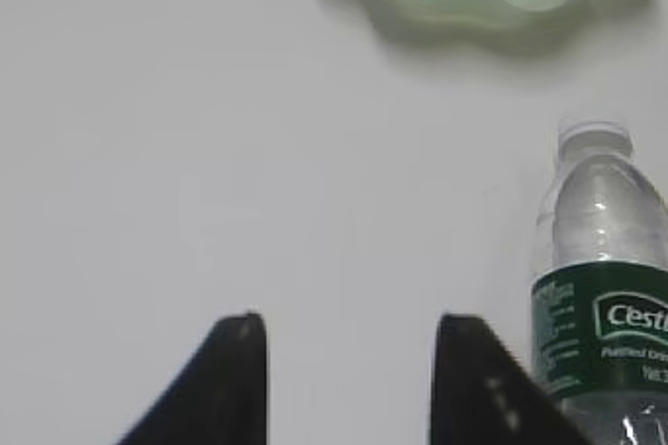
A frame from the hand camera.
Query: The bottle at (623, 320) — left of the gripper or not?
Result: No
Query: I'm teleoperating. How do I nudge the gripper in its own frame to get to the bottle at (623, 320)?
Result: Right by 0.103 meters, down by 0.114 meters, forward by 0.196 meters
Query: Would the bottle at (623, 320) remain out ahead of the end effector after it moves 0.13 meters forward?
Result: Yes
